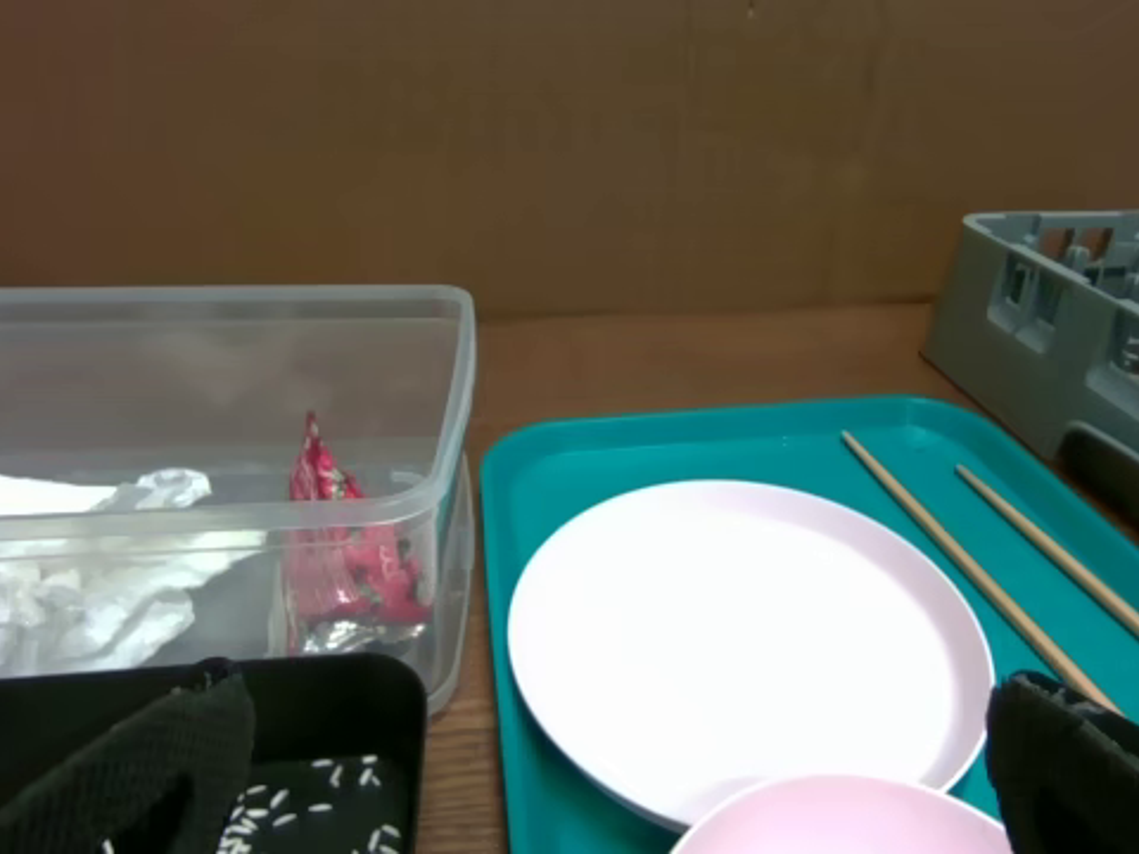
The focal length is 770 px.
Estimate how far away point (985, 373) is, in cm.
50.6
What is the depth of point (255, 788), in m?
0.25
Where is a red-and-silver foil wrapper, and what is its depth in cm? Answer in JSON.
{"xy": [350, 568], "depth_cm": 23.7}
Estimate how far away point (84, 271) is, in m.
0.54
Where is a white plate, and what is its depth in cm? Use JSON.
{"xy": [751, 641], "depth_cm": 31.7}
